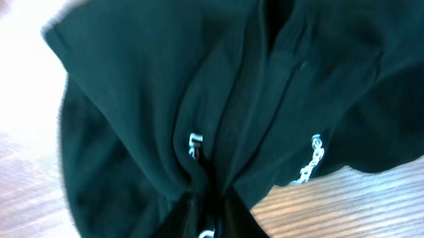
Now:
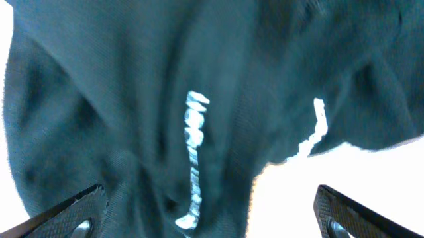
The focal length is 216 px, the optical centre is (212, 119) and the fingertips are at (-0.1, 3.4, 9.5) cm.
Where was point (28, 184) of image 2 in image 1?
[79, 207]
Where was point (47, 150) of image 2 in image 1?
[93, 180]
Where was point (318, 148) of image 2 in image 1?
[319, 171]
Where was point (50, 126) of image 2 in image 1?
[96, 162]
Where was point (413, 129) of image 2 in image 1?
[408, 154]
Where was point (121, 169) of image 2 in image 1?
[147, 194]
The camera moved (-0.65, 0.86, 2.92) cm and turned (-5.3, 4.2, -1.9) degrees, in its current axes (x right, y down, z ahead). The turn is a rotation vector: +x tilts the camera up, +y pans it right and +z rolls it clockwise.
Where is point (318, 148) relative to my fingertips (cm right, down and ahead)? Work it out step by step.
In image 1: (319, 171)
Lens distortion: small
Without the rotation = (319, 171) rotated by (5.3, -4.2, 1.9) degrees = (297, 152)
Parallax in x = 297 - 318 = -21 px
Pixels from centre = 297 - 212 = 85 px
Depth = (focal length · move right - pixels from centre · move ahead) / parallax = (216 · (-0.65) - 85 · 2.92) / (-21) = (-140.4 - 248.2) / (-21) = -388.6 / (-21) = 18.5 cm
Right of the camera = (x - centre x) · depth / focal length = (318 - 212) · 18.5 / 216 = 9.1 cm
Down from the camera = (y - centre y) · depth / focal length = (148 - 119) · 18.5 / 216 = 2.5 cm
From the fingertips = (right, down, depth) - fingertips = (9.1, 2.5, 18.5) - (-0.1, 3.4, 9.5) = (9.2, -0.9, 9.0) cm
Is that point where the fingertips would close? no
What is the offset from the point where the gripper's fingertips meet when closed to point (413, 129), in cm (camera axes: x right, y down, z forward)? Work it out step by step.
In image 1: (408, 154)
Lens distortion: small
Without the rotation = (408, 154) rotated by (5.3, -4.2, 1.9) degrees = (378, 138)
Parallax in x = 378 - 413 = -35 px
Pixels from centre = 378 - 212 = 166 px
Depth = (focal length · move right - pixels from centre · move ahead) / parallax = (216 · (-0.65) - 166 · 2.92) / (-35) = (-140.4 - 484.72) / (-35) = -625.12 / (-35) = 17.9 cm
Right of the camera ≈ 16.9 cm
Down from the camera ≈ 0.9 cm
From the fingertips = (right, down, depth) - fingertips = (16.9, 0.9, 17.9) - (-0.1, 3.4, 9.5) = (17.0, -2.5, 8.4) cm
Is that point where the fingertips would close? no
